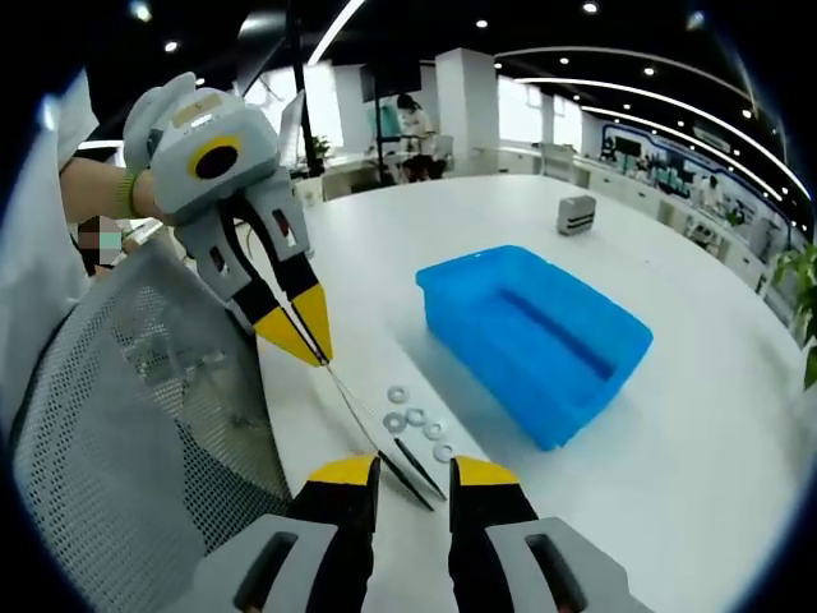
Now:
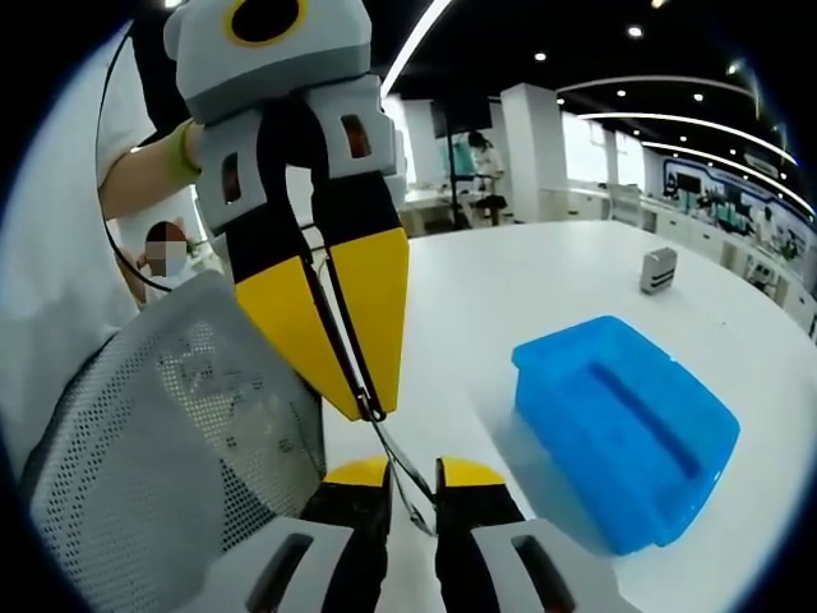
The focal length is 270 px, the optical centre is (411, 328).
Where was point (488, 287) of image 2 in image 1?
[406, 235]
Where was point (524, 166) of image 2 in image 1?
[454, 127]
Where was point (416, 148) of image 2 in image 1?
[344, 113]
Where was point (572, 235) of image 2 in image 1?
[497, 188]
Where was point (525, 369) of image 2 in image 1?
[430, 291]
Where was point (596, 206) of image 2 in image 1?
[528, 163]
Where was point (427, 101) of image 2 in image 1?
[356, 66]
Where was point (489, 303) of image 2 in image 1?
[406, 247]
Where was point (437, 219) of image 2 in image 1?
[363, 181]
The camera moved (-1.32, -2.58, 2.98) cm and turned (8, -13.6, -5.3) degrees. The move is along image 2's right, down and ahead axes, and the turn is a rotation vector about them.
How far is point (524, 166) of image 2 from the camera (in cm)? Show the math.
Match in image 1: (454, 127)
Lens distortion: too large to triangulate
Depth by eye ~ 314.0 cm
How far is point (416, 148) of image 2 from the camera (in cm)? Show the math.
Match in image 1: (344, 113)
Lens distortion: too large to triangulate
Depth by eye ~ 358.1 cm
